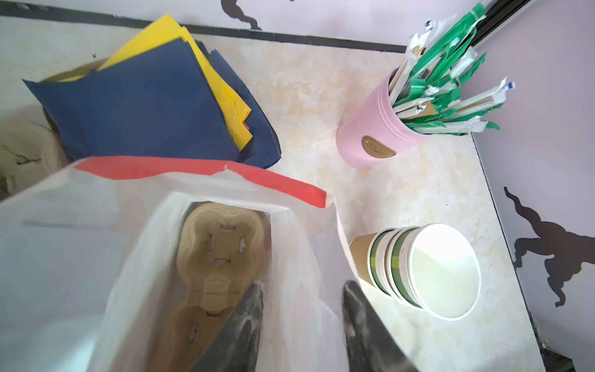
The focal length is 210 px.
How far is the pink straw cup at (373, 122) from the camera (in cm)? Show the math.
Real size: about 9.1 cm
Opposite edges: (363, 102), (391, 156)
Size in the image = sqrt((391 - 363)^2 + (156 - 102)^2) = 61 px
Depth = focal length * real size / size in the image = 210 * 9.1 / 61 = 31.3 cm
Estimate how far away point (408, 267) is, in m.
0.208
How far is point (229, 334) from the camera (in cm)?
6.4
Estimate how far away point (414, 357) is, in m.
0.361
